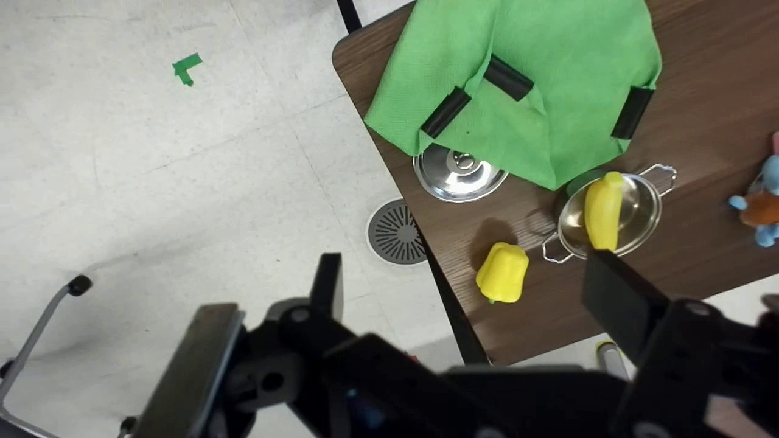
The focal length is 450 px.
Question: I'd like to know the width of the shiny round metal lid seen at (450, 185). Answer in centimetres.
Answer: 5.3 centimetres wide.

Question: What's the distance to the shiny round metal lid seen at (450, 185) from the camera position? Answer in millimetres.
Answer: About 458 millimetres from the camera.

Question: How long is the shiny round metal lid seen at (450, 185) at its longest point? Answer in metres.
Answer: That's around 0.090 metres.

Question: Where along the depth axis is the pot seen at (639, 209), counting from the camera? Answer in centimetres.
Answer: 46.9 centimetres.

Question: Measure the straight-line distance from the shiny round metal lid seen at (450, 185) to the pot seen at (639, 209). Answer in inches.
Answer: That's roughly 7.9 inches.

